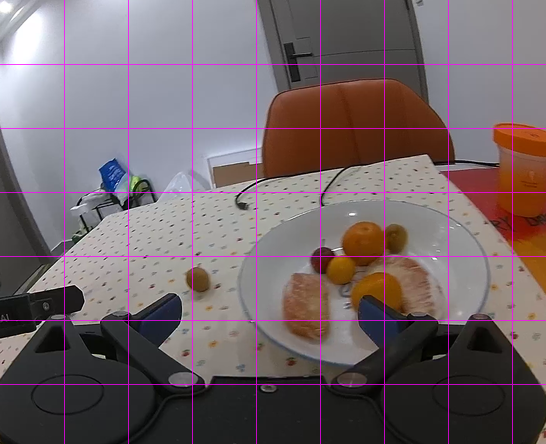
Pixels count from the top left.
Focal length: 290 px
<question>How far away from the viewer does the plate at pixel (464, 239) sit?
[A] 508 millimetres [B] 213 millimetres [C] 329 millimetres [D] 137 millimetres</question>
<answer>[B]</answer>
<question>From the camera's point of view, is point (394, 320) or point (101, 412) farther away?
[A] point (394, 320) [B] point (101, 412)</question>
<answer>[A]</answer>
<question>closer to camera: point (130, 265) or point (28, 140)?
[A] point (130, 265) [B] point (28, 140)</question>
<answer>[A]</answer>
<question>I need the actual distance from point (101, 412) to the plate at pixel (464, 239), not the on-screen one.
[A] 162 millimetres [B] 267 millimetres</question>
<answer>[B]</answer>
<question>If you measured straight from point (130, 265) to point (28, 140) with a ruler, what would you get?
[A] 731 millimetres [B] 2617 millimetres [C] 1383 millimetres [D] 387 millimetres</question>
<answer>[B]</answer>
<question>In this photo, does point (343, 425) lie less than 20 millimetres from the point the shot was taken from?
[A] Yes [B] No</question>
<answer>[B]</answer>
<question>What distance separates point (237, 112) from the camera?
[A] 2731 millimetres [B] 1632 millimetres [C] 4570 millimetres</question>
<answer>[B]</answer>
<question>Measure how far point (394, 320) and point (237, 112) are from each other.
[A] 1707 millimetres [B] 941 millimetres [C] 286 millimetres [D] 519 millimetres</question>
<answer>[A]</answer>
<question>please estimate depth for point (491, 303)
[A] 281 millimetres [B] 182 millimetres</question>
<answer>[B]</answer>
